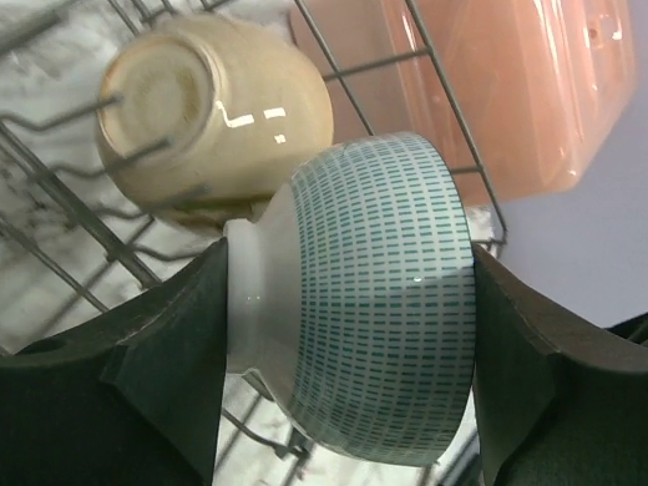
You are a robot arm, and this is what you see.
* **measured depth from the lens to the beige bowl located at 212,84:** 19.9cm.
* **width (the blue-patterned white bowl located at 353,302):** 6.4cm.
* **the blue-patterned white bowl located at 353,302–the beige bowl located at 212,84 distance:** 12.2cm.
